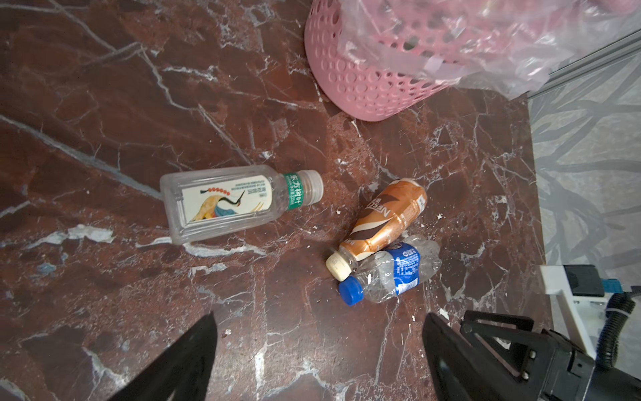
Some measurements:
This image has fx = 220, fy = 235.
distance from the white crane label at (229, 203) to the pink bin at (364, 87): 21.2 centimetres
depth order the white crane label at (229, 203) vs the pink bin at (364, 87) - farther: the pink bin
depth to the spot at (514, 30): 16.1 centimetres
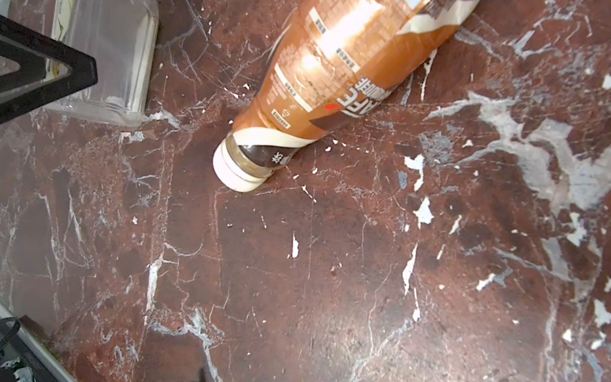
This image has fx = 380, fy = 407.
distance from the orange-brown bottle at (364, 34) to the spot at (237, 260): 16.5 centimetres
depth order the spot at (429, 281) vs the spot at (396, 36) - farther: the spot at (429, 281)
depth to the orange-brown bottle at (364, 34): 15.0 centimetres
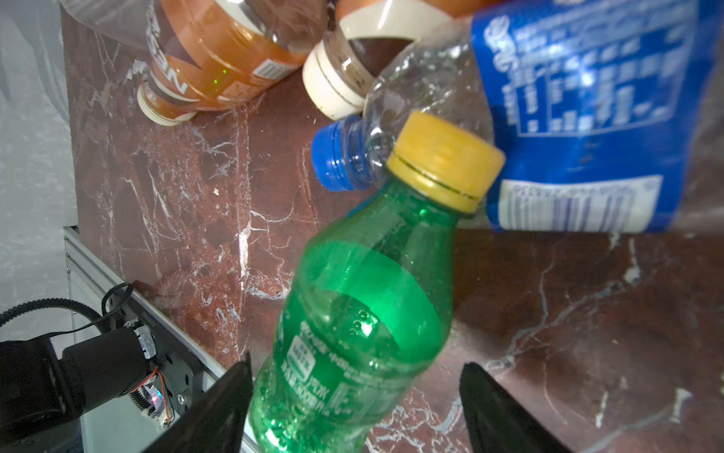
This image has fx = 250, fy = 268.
distance from the green bottle at (364, 314) to the spot at (288, 73): 11.4 centimetres
depth order the spot at (249, 113) vs the spot at (211, 423) - farther: the spot at (249, 113)
depth to the green bottle at (364, 314): 7.4 centimetres
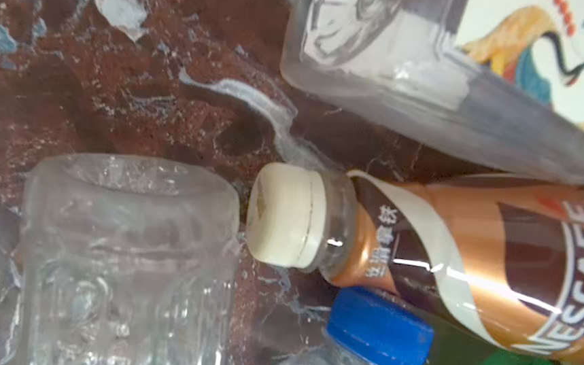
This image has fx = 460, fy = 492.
distance from the spot at (582, 143) to the spot at (474, 310): 5.6 centimetres
depth order the spot at (582, 143) vs the spot at (301, 279) - farther: the spot at (301, 279)
depth to the spot at (474, 310): 16.7 centimetres
